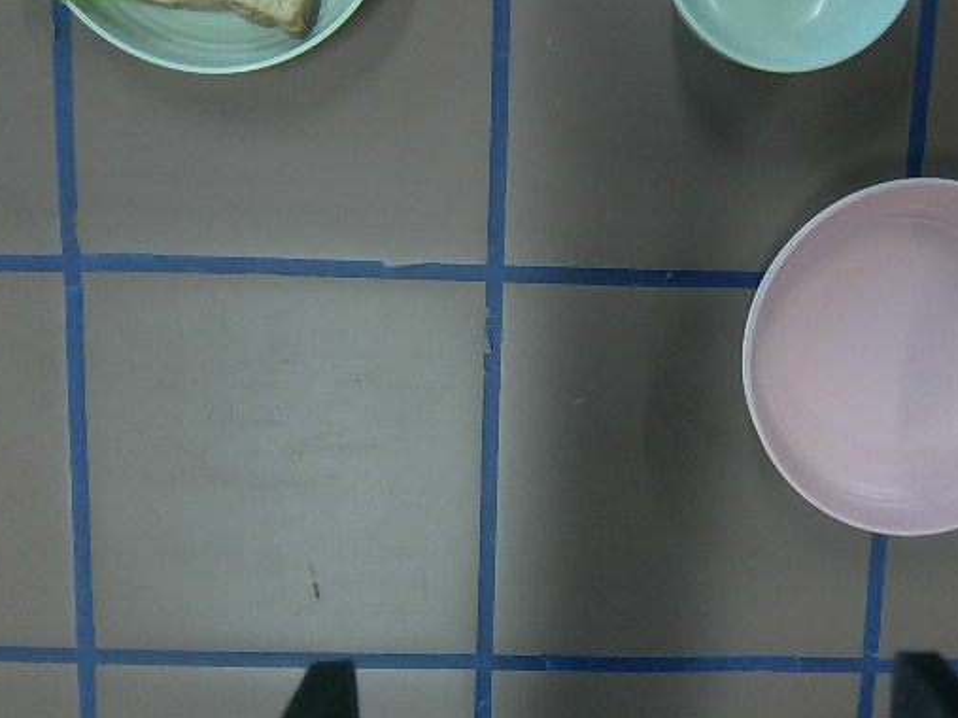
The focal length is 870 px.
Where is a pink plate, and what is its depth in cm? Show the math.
Location: (917, 335)
Opposite edges: (915, 180), (915, 533)
Apparent size = 533 - 180 = 353 px
Real size: about 20.6 cm
Depth = focal length * real size / apparent size = 870 * 20.6 / 353 = 50.8 cm
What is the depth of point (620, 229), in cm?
50.8
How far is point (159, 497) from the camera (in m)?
0.52
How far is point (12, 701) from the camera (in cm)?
53.5
